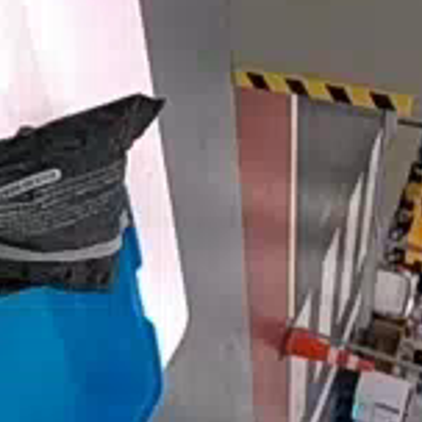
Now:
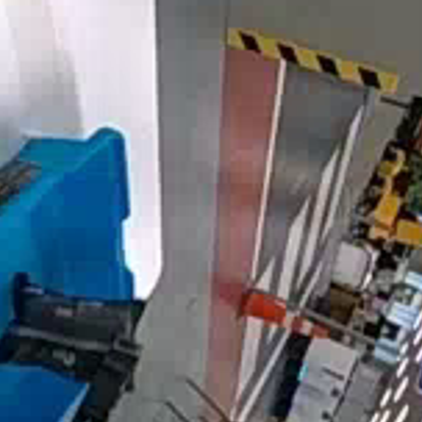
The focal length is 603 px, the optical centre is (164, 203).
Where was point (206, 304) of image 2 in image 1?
[245, 347]
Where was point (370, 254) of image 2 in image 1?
[409, 279]
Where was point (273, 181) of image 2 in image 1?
[299, 216]
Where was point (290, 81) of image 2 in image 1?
[303, 115]
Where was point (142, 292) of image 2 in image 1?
[168, 343]
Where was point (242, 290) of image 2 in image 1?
[282, 329]
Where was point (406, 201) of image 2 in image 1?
out of view
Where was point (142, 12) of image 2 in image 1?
[135, 59]
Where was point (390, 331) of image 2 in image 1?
out of view
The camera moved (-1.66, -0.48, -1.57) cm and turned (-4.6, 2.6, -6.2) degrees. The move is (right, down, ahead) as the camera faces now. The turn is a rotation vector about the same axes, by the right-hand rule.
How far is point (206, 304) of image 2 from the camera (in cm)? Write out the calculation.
Match in image 1: (245, 347)
Lens distortion: small
Corrected for the turn = (245, 347) rotated by (4.6, -2.6, 6.2) degrees = (203, 302)
Shift in x = 203 - 206 = -3 px, too small to triangulate
Estimated depth ≈ 412.0 cm
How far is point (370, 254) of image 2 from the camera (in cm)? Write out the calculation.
Match in image 1: (409, 279)
Lens distortion: small
Corrected for the turn = (409, 279) rotated by (4.6, -2.6, 6.2) degrees = (369, 253)
Shift in x = 369 - 370 = -1 px, too small to triangulate
Estimated depth ≈ 902.9 cm
